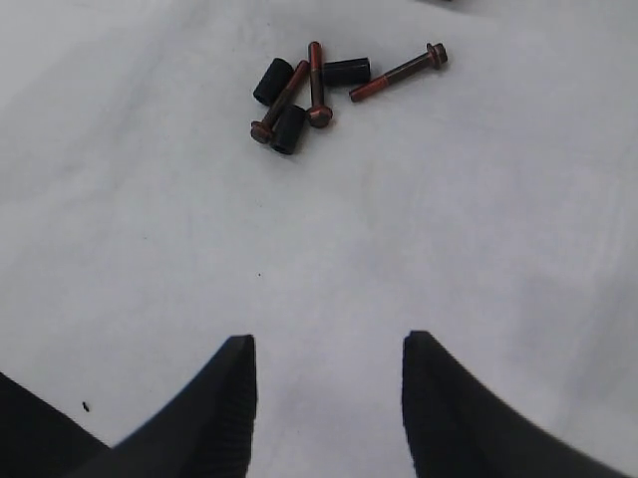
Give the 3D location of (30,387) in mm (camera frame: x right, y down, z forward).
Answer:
(-210, 121, 350)

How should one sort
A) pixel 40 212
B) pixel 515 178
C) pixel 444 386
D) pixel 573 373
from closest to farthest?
1. pixel 444 386
2. pixel 573 373
3. pixel 515 178
4. pixel 40 212

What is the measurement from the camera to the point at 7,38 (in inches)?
17.49

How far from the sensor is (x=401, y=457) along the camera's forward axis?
11.45 inches

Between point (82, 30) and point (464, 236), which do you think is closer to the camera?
point (464, 236)

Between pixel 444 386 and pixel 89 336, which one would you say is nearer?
pixel 444 386

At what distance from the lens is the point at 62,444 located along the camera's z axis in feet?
1.09

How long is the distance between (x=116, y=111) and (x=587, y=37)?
1.166 feet

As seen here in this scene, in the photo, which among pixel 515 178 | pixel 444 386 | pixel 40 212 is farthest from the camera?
pixel 40 212

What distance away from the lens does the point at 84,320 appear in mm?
356

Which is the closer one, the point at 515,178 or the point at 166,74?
the point at 515,178

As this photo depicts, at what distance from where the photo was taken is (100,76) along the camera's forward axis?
41.2 cm

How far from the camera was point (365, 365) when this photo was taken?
30.9 centimetres

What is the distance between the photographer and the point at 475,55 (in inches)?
13.70

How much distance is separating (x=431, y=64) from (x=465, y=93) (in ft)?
0.11

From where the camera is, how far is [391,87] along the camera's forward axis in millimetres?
355

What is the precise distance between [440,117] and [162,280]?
228 mm

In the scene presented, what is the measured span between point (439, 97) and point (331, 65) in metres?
0.08

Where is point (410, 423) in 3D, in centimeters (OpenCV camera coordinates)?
(1.9, 4.6, 10.9)

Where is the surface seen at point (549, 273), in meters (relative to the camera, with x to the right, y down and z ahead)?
(0.137, 0.034, 0.300)

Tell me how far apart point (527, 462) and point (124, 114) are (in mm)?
399

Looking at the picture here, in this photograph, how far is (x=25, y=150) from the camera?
0.41 m

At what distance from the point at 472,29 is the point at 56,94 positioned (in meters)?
0.34
